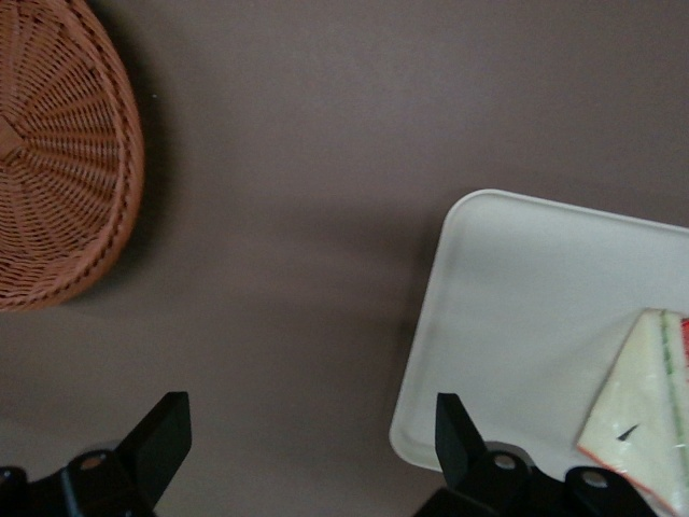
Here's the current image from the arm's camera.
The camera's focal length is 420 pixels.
### How far ahead of the fingertips is the basket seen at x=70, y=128, measured along the gripper's pointing direction?
Approx. 212 mm.

### The basket sideways from the fingers: how far?
Left 220 mm.

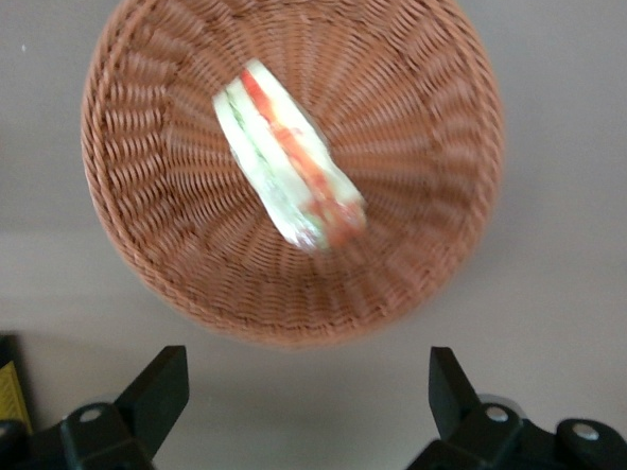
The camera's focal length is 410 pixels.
### How far ahead of the fingertips is the basket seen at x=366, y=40, measured along the gripper's pointing direction?
Approx. 170 mm.

### The basket sideways from the fingers: how far?
Right 31 mm.

